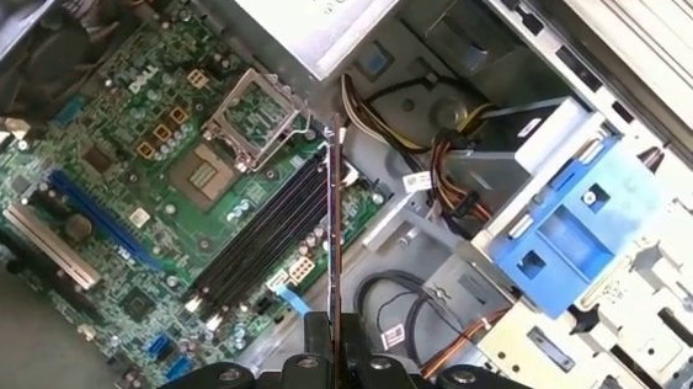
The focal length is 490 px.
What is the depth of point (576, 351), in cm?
24.0
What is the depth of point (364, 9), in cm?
23.2
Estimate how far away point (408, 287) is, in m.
0.387
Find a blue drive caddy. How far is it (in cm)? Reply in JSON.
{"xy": [565, 239], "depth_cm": 23.2}
